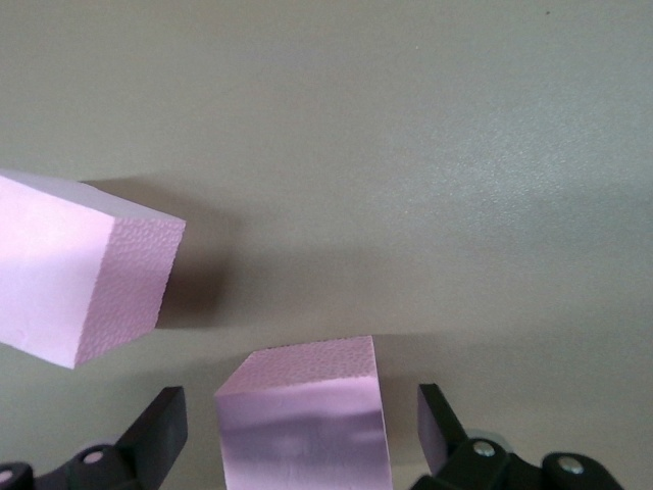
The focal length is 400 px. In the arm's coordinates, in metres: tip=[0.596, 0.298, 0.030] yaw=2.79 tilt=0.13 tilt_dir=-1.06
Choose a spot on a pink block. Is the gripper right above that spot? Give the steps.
Pink block: at (304, 419)
Going straight down, the gripper lands at: (302, 390)
Gap right in the picture: about 0.004 m
Gap up in the picture: about -0.002 m
Picture right, in the arm's axes = (cos(yaw), sin(yaw)) = (cos(2.79), sin(2.79)) = (-0.939, 0.344)
Picture up, in the arm's axes = (-sin(yaw), cos(yaw)) = (-0.344, -0.939)
Move = gap right * picture right + gap up * picture up = 0.004 * (-0.939, 0.344) + (-0.002) * (-0.344, -0.939) = (-0.003, 0.003) m
Goal = tip + move = (0.596, 0.298) + (-0.003, 0.003) = (0.593, 0.301) m
Length of the move = sqrt((-0.003)^2 + 0.003^2) = 0.004 m
Lined up (within 0.02 m)? 0.004 < 0.02, so yes
